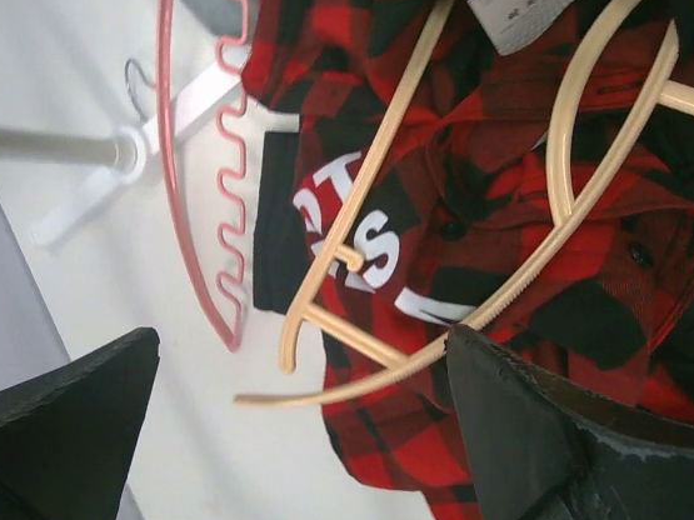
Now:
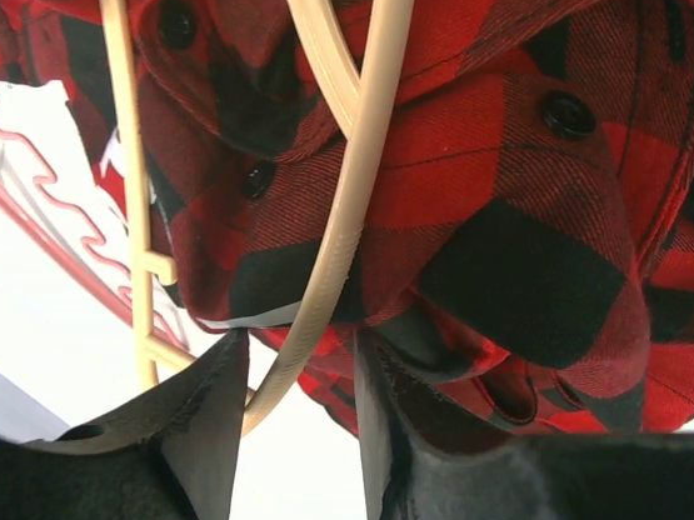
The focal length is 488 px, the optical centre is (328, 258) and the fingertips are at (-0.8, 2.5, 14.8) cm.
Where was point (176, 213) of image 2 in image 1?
[410, 228]
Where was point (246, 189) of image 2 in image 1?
[444, 233]
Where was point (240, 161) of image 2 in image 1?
[440, 217]
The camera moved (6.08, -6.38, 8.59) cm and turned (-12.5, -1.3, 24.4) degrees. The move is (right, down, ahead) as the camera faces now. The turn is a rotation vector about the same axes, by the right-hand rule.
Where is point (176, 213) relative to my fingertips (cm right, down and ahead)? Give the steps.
Match in image 1: (410, 228)
Lens distortion: small
With the camera's turn undone = (410, 228) rotated by (12.5, 1.3, -24.4) degrees = (381, 85)
Shift in x = 381 - 176 = 205 px
Pixels from centre = 381 - 328 = 53 px
Depth = (focal length * move right - pixels from centre * move ahead) / shift = (488 * 6.08 - 53 * 8.59) / 205 = (2967.04 - 455.27) / 205 = 2511.77 / 205 = 12.3 cm
Right of the camera = (x - centre x) * depth / focal length = (176 - 328) * 12.3 / 488 = -3.8 cm
Down from the camera = (y - centre y) * depth / focal length = (213 - 258) * 12.3 / 488 = -1.1 cm
From the fingertips = (right, down, depth) - fingertips = (-3.8, -1.1, 12.3) - (-0.8, 2.5, 14.8) = (-3.0, -3.6, -2.5) cm
If I closed now, would that point be between the fingertips? no
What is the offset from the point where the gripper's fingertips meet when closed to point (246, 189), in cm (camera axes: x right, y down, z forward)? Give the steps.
Match in image 1: (444, 233)
Lens distortion: small
With the camera's turn undone = (444, 233) rotated by (12.5, 1.3, -24.4) degrees = (416, 75)
Shift in x = 416 - 246 = 170 px
Pixels from centre = 416 - 328 = 88 px
Depth = (focal length * move right - pixels from centre * move ahead) / shift = (488 * 6.08 - 88 * 8.59) / 170 = (2967.04 - 755.92) / 170 = 2211.12 / 170 = 13.0 cm
Right of the camera = (x - centre x) * depth / focal length = (246 - 328) * 13.0 / 488 = -2.2 cm
Down from the camera = (y - centre y) * depth / focal length = (189 - 258) * 13.0 / 488 = -1.8 cm
From the fingertips = (right, down, depth) - fingertips = (-2.2, -1.8, 13.0) - (-0.8, 2.5, 14.8) = (-1.4, -4.3, -1.8) cm
If I closed now, would that point be between the fingertips? no
